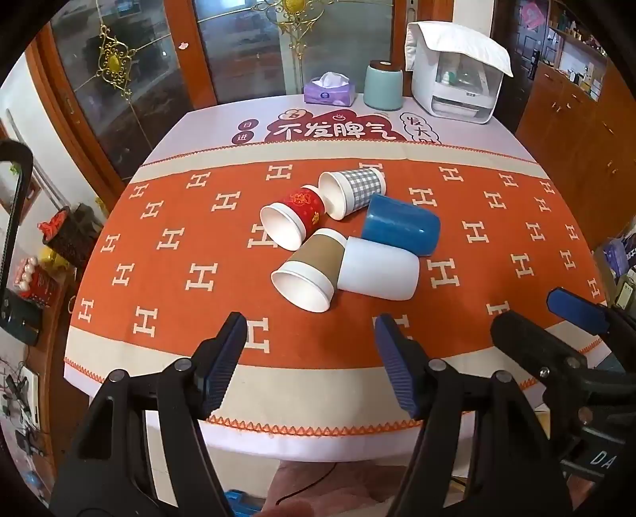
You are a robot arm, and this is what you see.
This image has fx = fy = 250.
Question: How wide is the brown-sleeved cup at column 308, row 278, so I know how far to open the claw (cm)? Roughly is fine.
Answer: 6 cm

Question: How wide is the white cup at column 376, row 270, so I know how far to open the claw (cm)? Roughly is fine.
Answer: 6 cm

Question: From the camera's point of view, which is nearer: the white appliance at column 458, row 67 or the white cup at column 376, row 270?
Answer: the white cup

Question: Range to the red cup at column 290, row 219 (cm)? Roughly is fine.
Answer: 30 cm

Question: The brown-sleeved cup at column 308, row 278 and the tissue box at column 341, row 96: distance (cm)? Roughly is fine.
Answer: 57 cm

